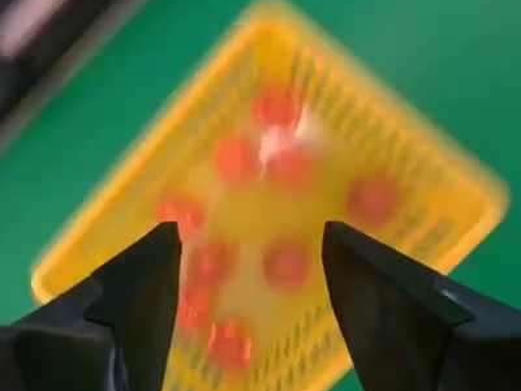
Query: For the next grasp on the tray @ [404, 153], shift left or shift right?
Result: right
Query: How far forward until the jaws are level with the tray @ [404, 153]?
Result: 4.0 centimetres
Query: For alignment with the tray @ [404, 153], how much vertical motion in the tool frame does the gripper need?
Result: up by 1.2 centimetres
